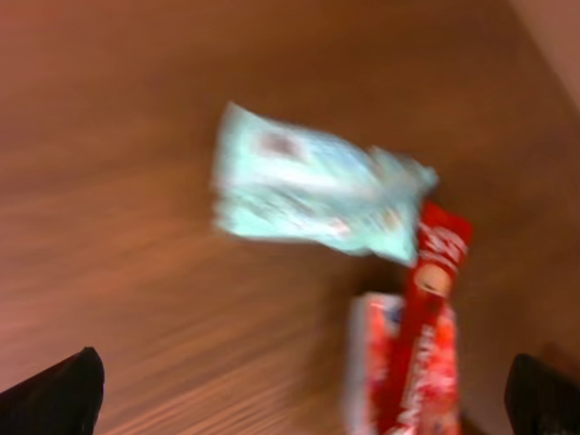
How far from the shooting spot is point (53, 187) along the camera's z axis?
0.223 m

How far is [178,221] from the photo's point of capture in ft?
0.773

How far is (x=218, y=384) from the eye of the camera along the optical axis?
8.49 inches

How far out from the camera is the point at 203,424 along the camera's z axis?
20.8 cm

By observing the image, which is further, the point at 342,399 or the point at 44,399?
the point at 342,399

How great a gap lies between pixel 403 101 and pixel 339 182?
0.120m

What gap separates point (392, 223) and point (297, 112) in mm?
99

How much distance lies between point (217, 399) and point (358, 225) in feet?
0.383

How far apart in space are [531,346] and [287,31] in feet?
0.902

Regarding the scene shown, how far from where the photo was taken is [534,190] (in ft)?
1.042

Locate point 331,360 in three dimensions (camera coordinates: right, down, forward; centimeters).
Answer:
(2.4, 8.1, 23.5)

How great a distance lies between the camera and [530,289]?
28.8 centimetres

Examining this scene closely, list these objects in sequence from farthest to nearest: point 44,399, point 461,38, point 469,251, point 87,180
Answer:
point 461,38
point 469,251
point 87,180
point 44,399

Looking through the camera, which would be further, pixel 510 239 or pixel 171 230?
pixel 510 239

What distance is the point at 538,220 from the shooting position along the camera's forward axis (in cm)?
31.0

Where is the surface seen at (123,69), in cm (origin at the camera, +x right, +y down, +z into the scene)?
(-9.9, -8.9, 25.4)

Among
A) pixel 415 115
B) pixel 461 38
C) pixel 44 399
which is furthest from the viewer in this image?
pixel 461 38

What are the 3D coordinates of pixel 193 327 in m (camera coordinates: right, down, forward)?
(-0.050, 0.057, 0.221)

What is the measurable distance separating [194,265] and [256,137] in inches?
3.04

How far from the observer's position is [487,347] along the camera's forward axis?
26.5cm

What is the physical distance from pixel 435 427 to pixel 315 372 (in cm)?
6.9

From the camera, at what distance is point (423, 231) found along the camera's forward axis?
0.808 feet
